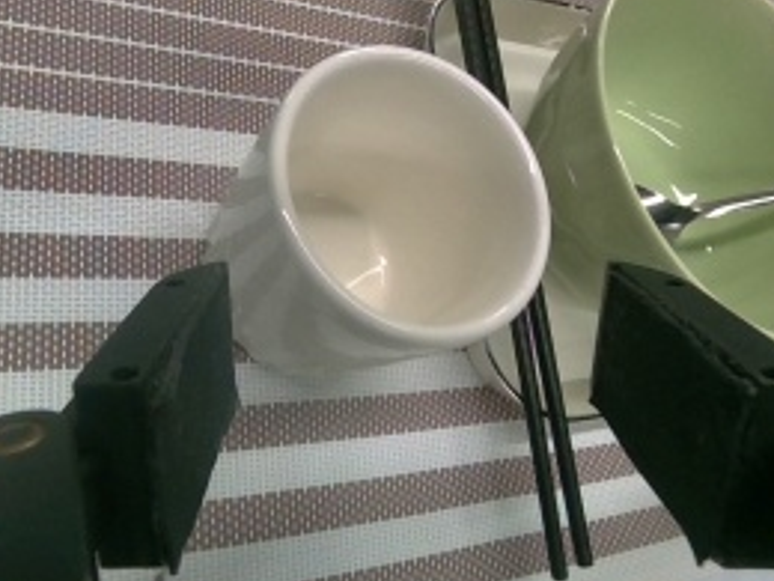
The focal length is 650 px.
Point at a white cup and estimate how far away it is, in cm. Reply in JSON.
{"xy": [397, 210], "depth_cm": 17.8}
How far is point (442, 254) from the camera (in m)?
0.164
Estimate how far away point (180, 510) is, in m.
0.077
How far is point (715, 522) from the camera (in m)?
0.075
